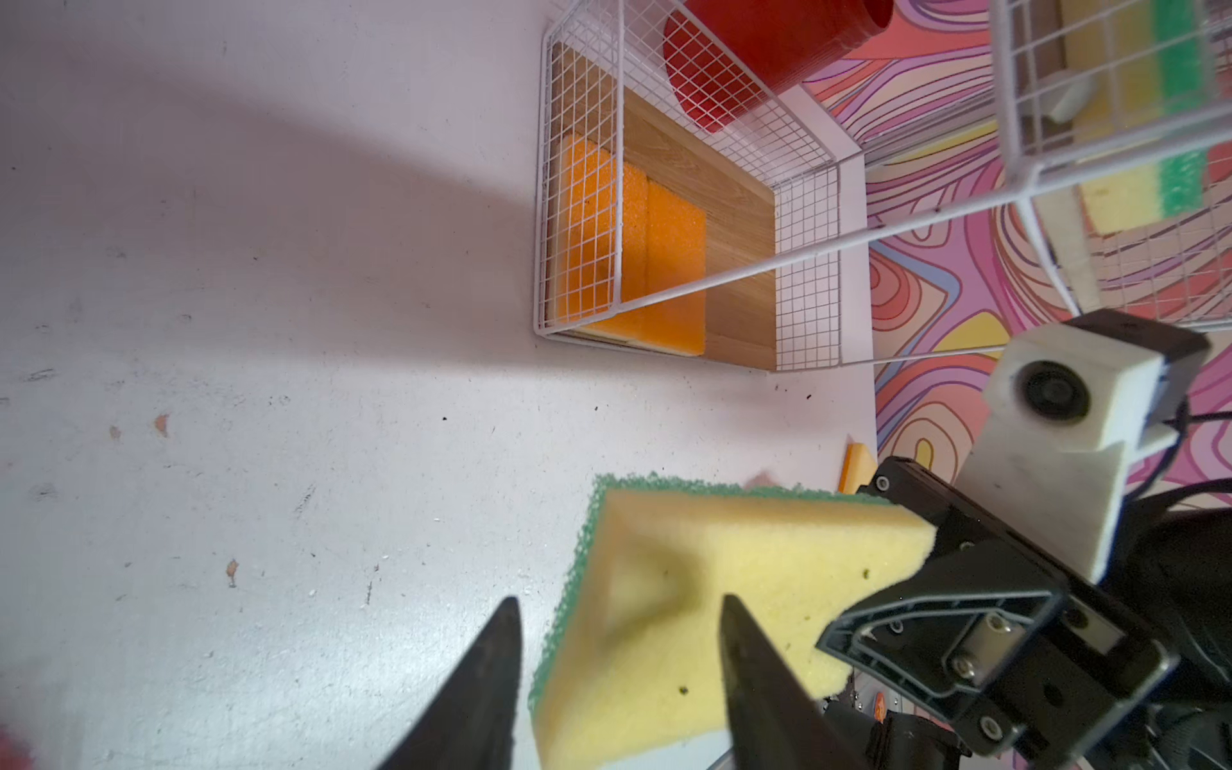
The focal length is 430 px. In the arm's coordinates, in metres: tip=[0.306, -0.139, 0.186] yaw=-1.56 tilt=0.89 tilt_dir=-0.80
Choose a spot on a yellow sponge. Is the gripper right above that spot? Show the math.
Yellow sponge: at (677, 543)
Where the gripper would land: (611, 623)
Gap right in the picture ≈ 0.011 m
Gap up in the picture ≈ 0.016 m
Picture right, in the arm's axes = (cos(yaw), sin(yaw)) = (cos(-1.56), sin(-1.56)) = (0.011, -1.000)
Picture up, in the arm's axes = (-sin(yaw), cos(yaw)) = (1.000, 0.011)
Move = gap right × picture right + gap up × picture up = 0.011 × (0.011, -1.000) + 0.016 × (1.000, 0.011) = (0.016, -0.011) m
Goal = tip + move = (0.306, -0.139) + (0.016, -0.011) = (0.322, -0.150) m
Length of the move = √(0.016² + (-0.011)²) = 0.019 m
Lined up (within 0.02 m)? 0.019 < 0.02, so yes
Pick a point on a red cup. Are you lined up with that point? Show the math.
Red cup: at (785, 36)
Where the gripper would land: (611, 623)
Gap right in the picture ≈ 0.229 m
Gap up in the picture ≈ 0.315 m
Picture right, in the arm's axes = (cos(yaw), sin(yaw)) = (cos(-1.56), sin(-1.56)) = (0.011, -1.000)
Picture up, in the arm's axes = (-sin(yaw), cos(yaw)) = (1.000, 0.011)
Move = gap right × picture right + gap up × picture up = 0.229 × (0.011, -1.000) + 0.315 × (1.000, 0.011) = (0.318, -0.226) m
Goal = tip + move = (0.306, -0.139) + (0.318, -0.226) = (0.624, -0.365) m
Length of the move = √(0.318² + (-0.226)²) = 0.390 m
Lined up (within 0.02 m)? 0.390 ≥ 0.02, so no
